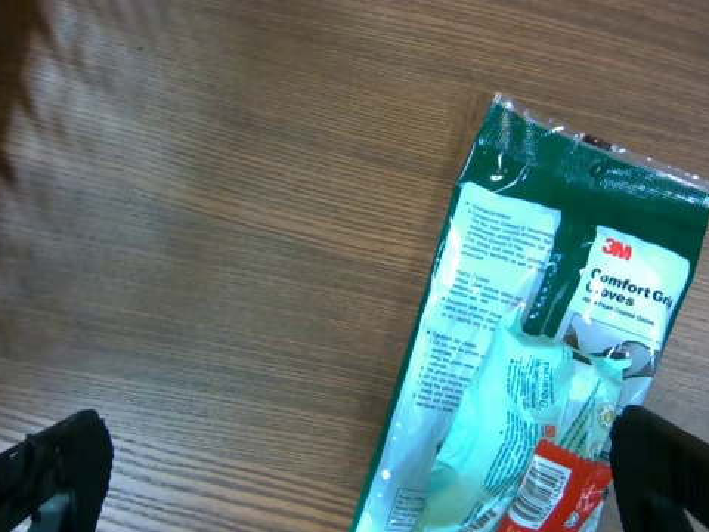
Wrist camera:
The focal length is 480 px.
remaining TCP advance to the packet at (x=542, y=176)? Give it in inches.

6.7

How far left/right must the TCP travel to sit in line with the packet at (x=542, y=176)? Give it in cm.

9.3 right

